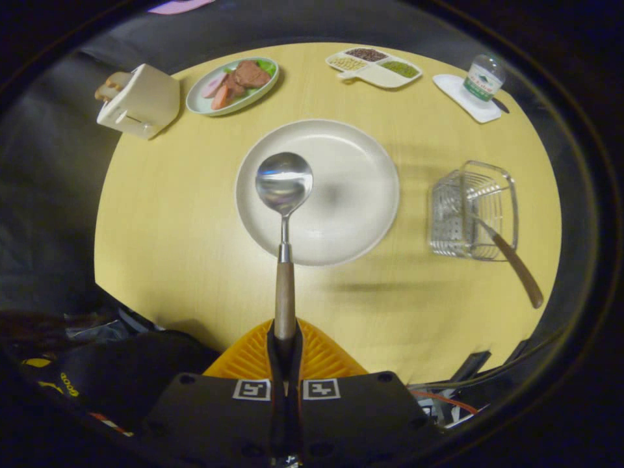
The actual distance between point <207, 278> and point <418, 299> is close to 30.5 centimetres.
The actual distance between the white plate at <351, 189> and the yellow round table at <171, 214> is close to 28.9 centimetres.
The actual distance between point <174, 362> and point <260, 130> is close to 40.4 centimetres.
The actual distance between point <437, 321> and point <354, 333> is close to 12.2 centimetres.
